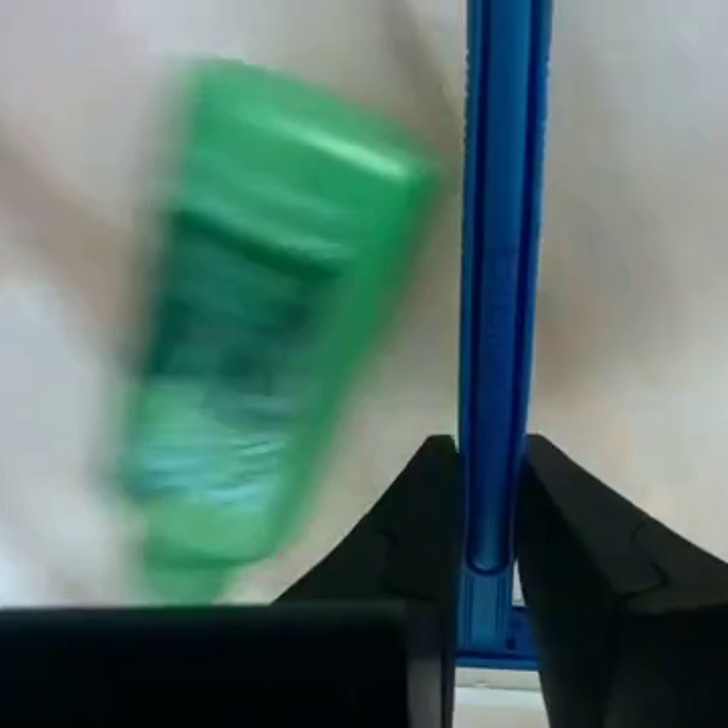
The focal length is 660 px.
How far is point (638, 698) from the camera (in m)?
0.058
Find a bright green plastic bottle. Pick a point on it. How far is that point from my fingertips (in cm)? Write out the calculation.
Where the fingertips would meet: at (498, 473), depth ≈ 10.9 cm
Bright green plastic bottle: at (302, 191), depth ≈ 8.2 cm
Ahead = object depth - fingertip depth = 8.2 - 10.9 = -2.7 cm
Right of the fingertips ≈ -2.7 cm
Down from the fingertips ≈ -4.0 cm
Straight-line distance = √(ahead² + right² + down²) = √((-2.7)² + (-2.7)² + (-4.0)²) = 5.5 cm
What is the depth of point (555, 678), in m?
0.084
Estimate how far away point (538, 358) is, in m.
0.114
